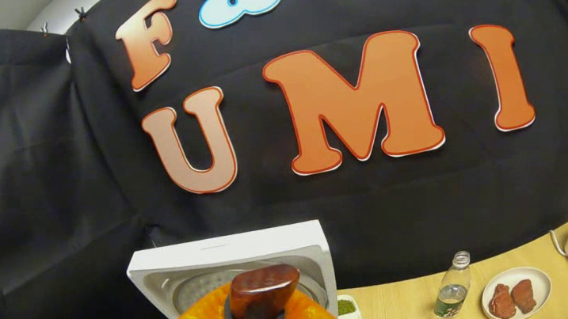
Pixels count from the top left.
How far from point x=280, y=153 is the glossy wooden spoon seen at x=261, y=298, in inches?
approx 20.7 inches
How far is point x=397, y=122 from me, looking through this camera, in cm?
Roughly 51.7 centimetres.
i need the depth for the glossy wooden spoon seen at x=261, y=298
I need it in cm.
I'd say 8.1 centimetres.
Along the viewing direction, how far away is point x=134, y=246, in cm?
The depth is 71.5 centimetres.
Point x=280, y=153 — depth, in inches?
The camera is 23.7 inches from point x=280, y=153.
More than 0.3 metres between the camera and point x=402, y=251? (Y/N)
Y.
